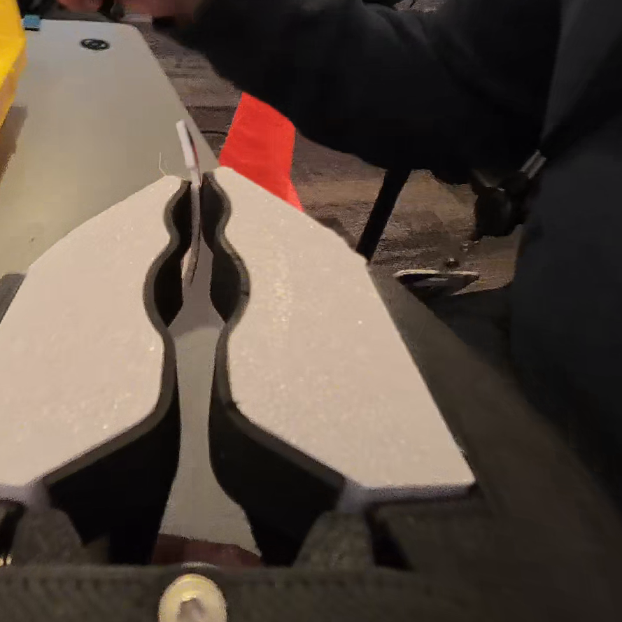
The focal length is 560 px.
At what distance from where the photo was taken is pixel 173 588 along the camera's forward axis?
0.054m

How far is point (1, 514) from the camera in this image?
0.059 metres

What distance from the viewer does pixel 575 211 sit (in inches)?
12.78

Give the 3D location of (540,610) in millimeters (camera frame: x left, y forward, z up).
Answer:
(-20, 63, -27)

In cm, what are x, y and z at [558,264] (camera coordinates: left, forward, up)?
(-12.5, 33.2, 2.9)

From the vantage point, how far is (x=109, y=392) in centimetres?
7.2

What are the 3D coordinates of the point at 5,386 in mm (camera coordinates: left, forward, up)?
(41, 70, -10)

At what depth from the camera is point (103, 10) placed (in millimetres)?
329

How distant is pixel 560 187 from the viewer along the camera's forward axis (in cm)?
33.5

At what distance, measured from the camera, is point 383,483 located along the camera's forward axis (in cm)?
7.0

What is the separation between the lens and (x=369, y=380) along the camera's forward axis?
81 millimetres

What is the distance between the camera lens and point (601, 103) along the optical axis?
317mm
